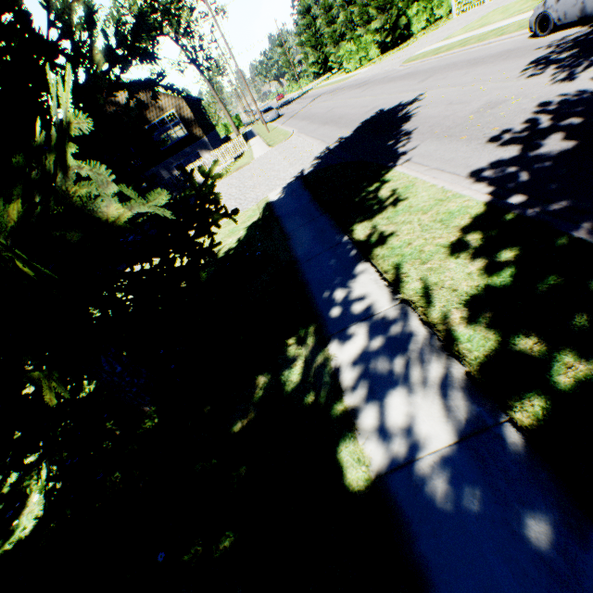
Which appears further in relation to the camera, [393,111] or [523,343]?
[393,111]

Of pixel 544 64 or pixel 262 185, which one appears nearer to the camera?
pixel 544 64

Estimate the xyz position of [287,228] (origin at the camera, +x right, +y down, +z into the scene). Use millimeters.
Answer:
(-224, -1730, 7531)

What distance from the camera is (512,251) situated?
141 inches

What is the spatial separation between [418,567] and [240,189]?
48.7 feet

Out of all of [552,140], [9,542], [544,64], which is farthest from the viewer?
[544,64]

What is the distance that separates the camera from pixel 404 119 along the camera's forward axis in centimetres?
1045

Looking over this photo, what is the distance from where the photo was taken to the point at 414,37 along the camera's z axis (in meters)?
36.0

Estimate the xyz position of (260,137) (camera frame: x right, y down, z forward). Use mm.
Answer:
(-3410, -15190, 28344)

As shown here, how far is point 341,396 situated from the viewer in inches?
125

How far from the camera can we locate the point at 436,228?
183 inches

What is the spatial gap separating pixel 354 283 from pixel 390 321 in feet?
3.46

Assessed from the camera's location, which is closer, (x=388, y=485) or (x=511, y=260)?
(x=388, y=485)

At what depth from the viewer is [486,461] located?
2197mm

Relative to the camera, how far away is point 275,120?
36.8 meters

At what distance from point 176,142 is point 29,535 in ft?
96.1

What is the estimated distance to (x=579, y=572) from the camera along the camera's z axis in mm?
1648

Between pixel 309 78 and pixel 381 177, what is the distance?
8281 cm

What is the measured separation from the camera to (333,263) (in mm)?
5266

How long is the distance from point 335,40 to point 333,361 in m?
57.8

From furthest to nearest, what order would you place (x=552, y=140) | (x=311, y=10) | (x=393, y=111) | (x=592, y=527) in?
(x=311, y=10)
(x=393, y=111)
(x=552, y=140)
(x=592, y=527)

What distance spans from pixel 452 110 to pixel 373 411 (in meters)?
9.79

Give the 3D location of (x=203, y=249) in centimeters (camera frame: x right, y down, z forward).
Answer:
(-122, -62, 390)
